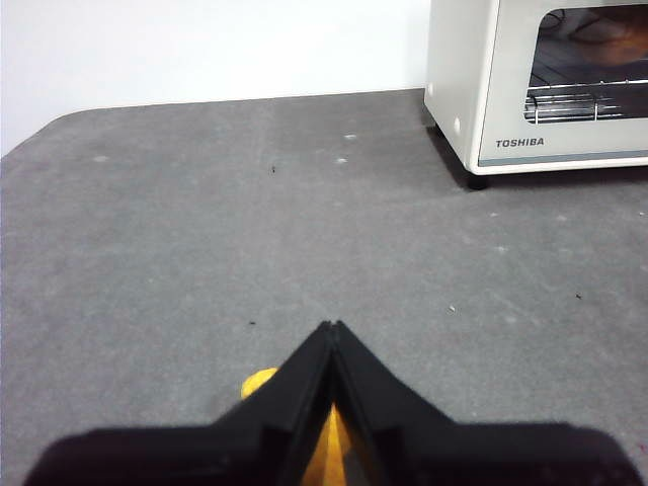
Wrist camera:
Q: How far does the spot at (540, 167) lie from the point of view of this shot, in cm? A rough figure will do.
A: 41
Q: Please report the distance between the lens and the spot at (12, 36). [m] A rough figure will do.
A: 0.66
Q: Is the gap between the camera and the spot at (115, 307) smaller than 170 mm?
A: No
